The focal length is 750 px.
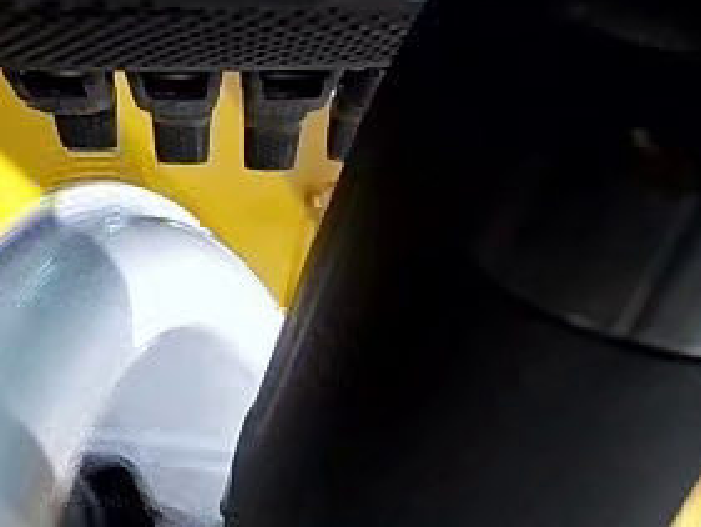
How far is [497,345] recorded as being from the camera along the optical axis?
0.058 m

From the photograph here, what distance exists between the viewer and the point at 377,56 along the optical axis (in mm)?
83

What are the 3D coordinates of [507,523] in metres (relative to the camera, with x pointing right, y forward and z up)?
(0.012, 0.066, -0.021)

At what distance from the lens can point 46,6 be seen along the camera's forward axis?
66 mm

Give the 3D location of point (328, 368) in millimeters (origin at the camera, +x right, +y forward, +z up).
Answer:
(-2, 66, -9)

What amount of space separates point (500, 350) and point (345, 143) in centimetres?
8.8

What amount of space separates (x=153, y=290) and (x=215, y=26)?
91 mm

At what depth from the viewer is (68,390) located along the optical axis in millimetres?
132

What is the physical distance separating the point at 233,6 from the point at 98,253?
9.2 centimetres

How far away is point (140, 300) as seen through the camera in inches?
5.90

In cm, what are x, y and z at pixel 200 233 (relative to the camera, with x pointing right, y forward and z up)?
(-3.7, 18.0, 0.7)

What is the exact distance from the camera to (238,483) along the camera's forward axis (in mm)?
80

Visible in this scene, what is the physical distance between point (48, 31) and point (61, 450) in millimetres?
83

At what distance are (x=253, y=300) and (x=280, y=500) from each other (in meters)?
0.124

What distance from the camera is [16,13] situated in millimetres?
70

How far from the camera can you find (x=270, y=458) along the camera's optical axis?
7.3 cm

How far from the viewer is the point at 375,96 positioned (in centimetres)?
6.1
